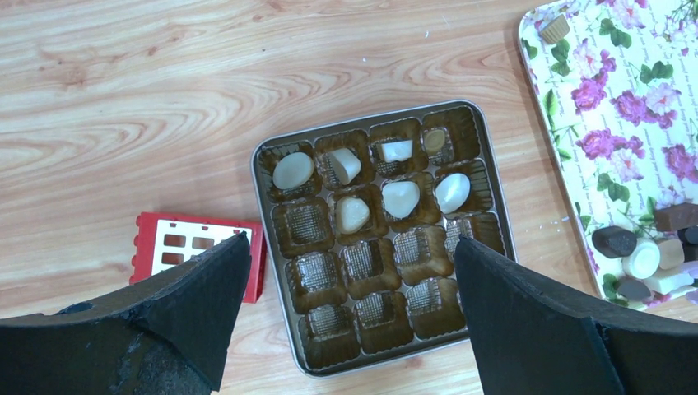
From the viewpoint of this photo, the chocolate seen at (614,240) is 0.325 m away.
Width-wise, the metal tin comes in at 0.183 m.
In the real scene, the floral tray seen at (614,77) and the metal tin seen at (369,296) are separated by 0.314 m, point to point.
